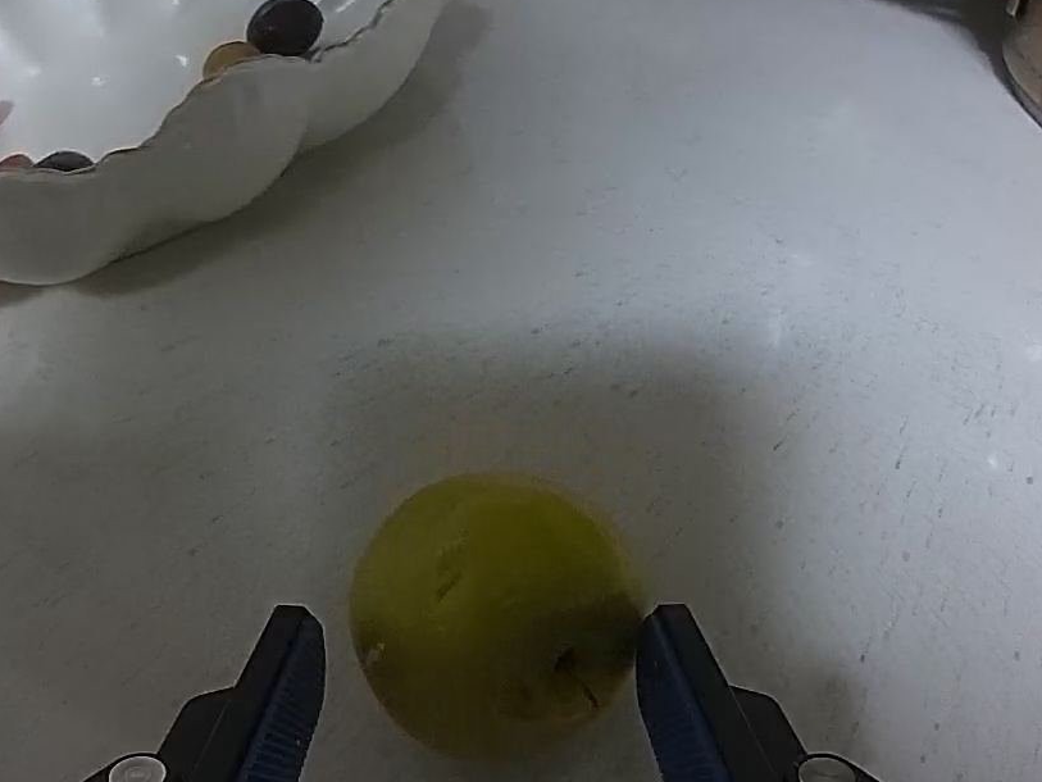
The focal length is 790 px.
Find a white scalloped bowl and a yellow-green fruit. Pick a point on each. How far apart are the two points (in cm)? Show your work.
White scalloped bowl: pixel (87, 24), depth: about 30.9 cm
Yellow-green fruit: pixel (494, 598), depth: about 11.2 cm
Difference in the image plane: about 28.2 cm
Depth difference = 30.9 - 11.2 = 19.7 cm
Straight-line distance = sqrt(difference in the image plane^2 + depth difference^2) = sqrt(28.2^2 + 19.7^2) = 34.4 cm
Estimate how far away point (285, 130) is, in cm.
18.1
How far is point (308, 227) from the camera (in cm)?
22.8
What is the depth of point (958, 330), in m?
0.193
